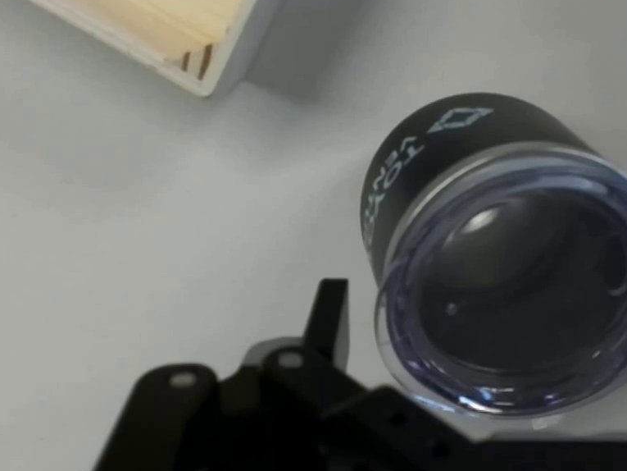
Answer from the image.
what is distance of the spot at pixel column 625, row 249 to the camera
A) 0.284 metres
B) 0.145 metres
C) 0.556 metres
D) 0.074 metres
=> B
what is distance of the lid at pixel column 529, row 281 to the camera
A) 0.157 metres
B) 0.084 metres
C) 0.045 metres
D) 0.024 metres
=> A
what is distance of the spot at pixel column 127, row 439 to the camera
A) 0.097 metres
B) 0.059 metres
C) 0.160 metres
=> A
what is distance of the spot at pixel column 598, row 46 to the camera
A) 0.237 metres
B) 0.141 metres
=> A
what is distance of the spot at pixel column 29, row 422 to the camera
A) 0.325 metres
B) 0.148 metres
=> A
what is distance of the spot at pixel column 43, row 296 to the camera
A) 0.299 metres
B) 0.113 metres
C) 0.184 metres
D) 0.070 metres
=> A
